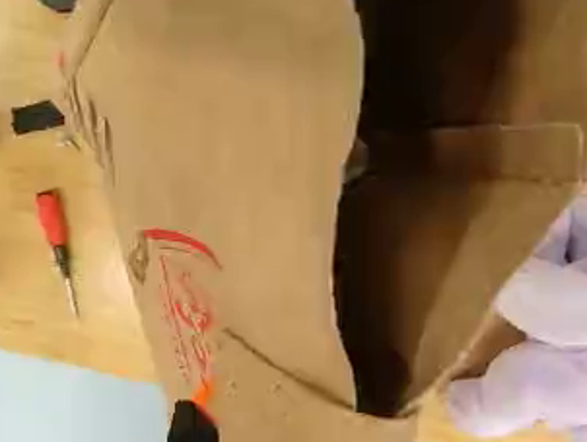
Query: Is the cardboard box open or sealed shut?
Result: The cardboard box is open, showing its dark interior.
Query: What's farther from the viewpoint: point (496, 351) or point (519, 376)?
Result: point (496, 351)
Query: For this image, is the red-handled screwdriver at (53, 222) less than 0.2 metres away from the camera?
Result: no
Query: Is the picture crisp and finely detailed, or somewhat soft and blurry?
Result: The picture is somewhat soft and blurry, with little fine detail.
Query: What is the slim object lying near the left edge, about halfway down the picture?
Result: A screwdriver with a red handle
